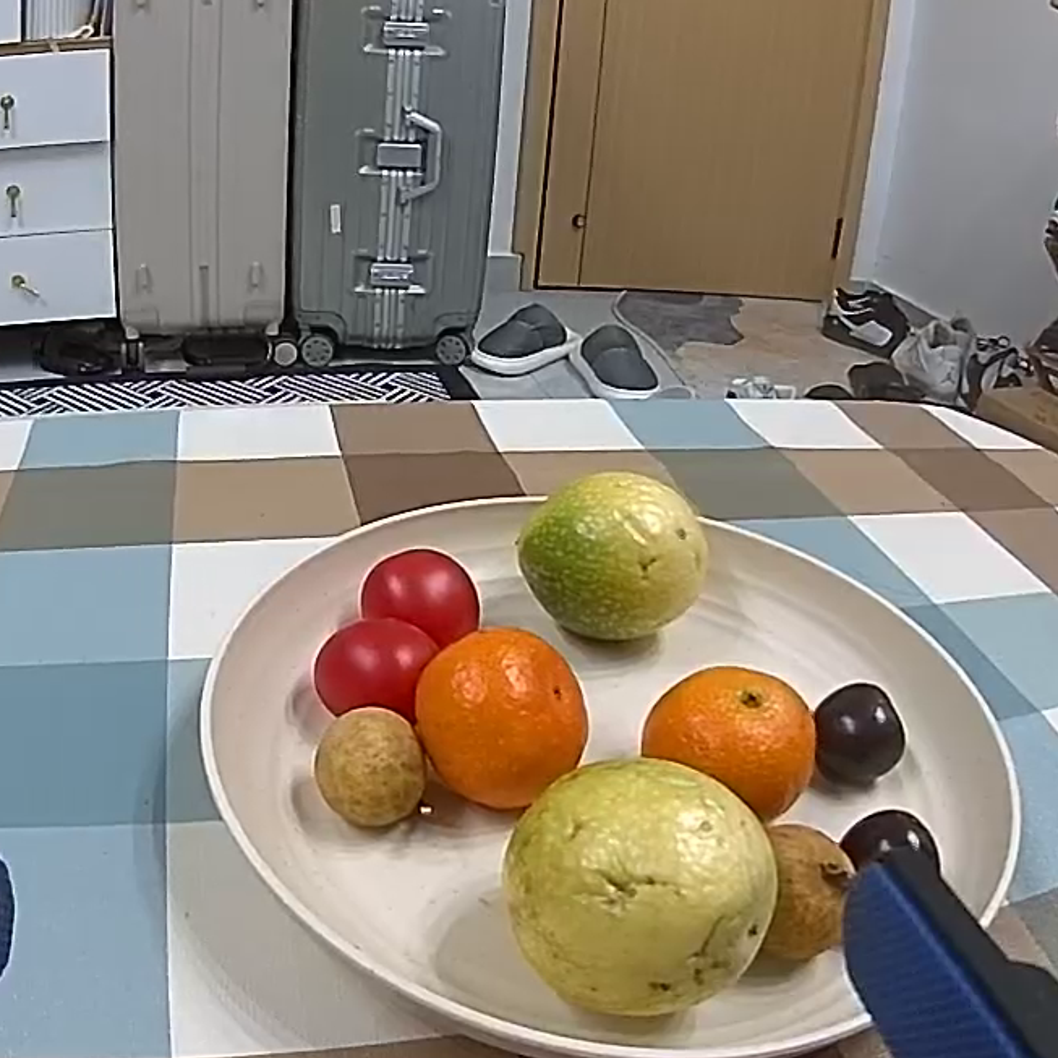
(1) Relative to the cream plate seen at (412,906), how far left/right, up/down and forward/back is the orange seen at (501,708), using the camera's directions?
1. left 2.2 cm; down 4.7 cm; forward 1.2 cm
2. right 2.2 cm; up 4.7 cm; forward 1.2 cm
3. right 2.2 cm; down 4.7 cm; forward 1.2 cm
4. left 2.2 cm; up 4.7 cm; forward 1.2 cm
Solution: 2.
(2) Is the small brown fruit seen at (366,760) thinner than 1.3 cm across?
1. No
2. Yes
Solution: 1.
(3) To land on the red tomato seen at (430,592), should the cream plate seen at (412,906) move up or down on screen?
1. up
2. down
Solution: 1.
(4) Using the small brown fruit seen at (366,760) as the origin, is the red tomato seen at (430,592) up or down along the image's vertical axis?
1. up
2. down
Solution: 1.
